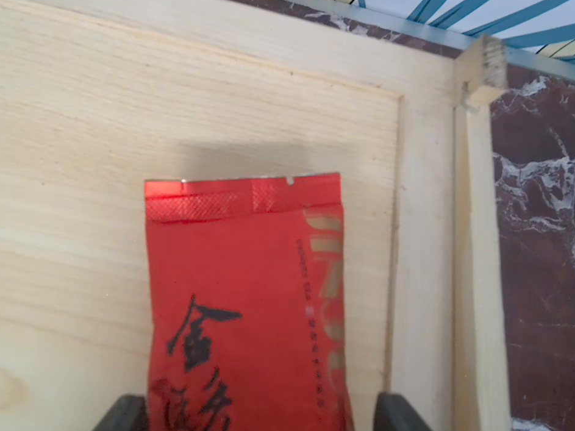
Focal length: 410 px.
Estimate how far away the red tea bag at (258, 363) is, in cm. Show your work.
Physical span ≈ 4.5 cm
Opposite edges: (150, 363), (344, 363)
Apparent span = 344 − 150 = 194 px
Distance = focal length × physical span ÷ apparent span = 410 × 4.5 ÷ 194 = 9.5 cm
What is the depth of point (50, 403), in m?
0.107
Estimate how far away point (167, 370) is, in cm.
9.2
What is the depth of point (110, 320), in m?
0.115
